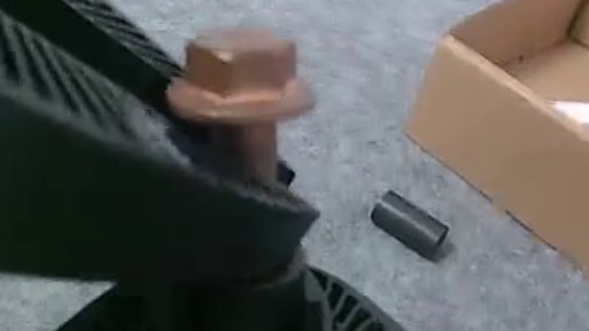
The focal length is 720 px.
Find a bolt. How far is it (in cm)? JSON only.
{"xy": [238, 85], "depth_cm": 10.9}
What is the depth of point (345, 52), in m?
0.463
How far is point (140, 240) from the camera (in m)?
0.087
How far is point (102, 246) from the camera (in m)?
0.083
